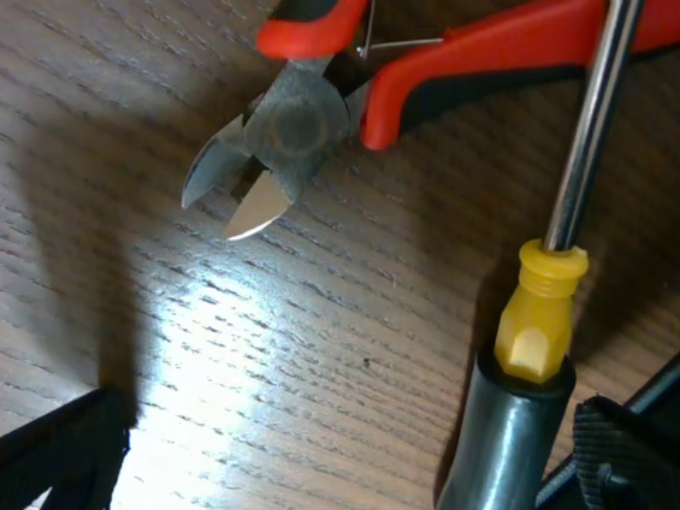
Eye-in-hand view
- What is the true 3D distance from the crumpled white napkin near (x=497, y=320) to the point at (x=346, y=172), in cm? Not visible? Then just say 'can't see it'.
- can't see it
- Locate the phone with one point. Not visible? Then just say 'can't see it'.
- can't see it
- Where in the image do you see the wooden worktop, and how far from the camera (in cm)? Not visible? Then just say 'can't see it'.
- (x=108, y=184), 8 centimetres
